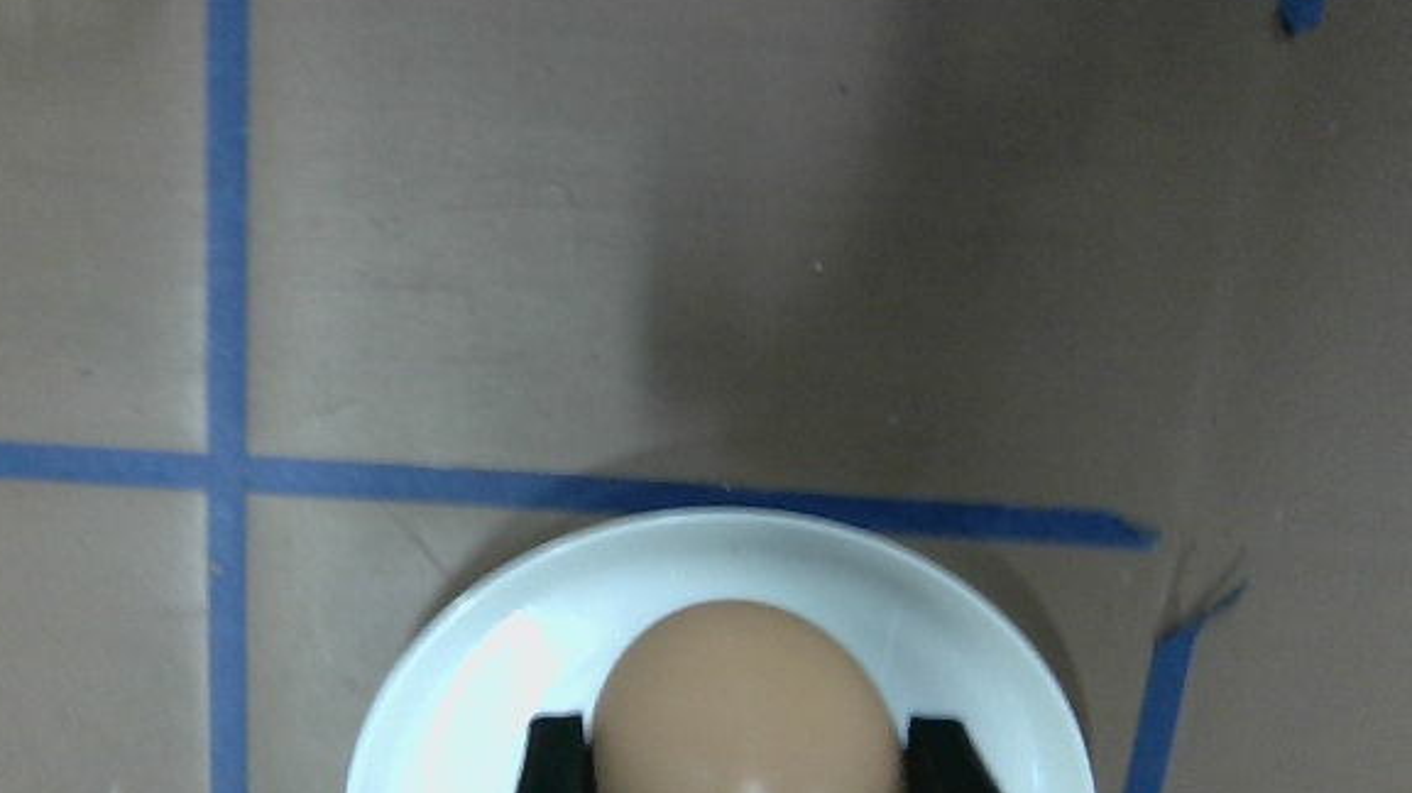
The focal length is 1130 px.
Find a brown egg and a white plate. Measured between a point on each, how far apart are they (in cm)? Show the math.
Brown egg: at (745, 742), depth ≈ 13.7 cm
White plate: at (527, 644), depth ≈ 27.6 cm
Gap in the image plane ≈ 4.3 cm
Depth gap = 27.6 - 13.7 = 13.9 cm
Distance = √(gap in the image plane² + depth gap²) = √(4.3² + 13.9²) = 14.5 cm
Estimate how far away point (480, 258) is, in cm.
26.4
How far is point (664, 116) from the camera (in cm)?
25.6
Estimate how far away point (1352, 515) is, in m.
0.271
